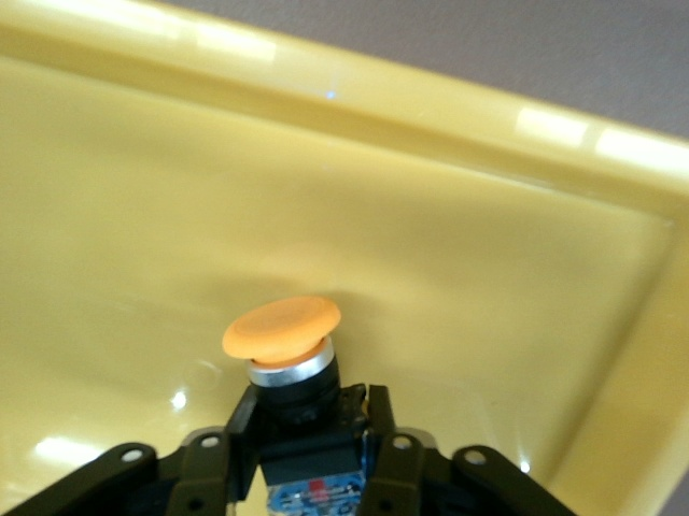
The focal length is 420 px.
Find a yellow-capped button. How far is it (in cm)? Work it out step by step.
Location: (278, 333)
Edge pixels: (225, 350), (340, 315)
Size in the image = √((340 - 225)² + (350 - 315)²) = 120 px
Actual size ≈ 4.0 cm
Depth = focal length × actual size / size in the image = 420 × 4.0 / 120 = 14.0 cm
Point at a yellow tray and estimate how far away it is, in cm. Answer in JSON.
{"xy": [205, 169], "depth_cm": 15.3}
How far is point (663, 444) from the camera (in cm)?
16.2
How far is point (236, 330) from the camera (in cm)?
14.0
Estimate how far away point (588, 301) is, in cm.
17.2
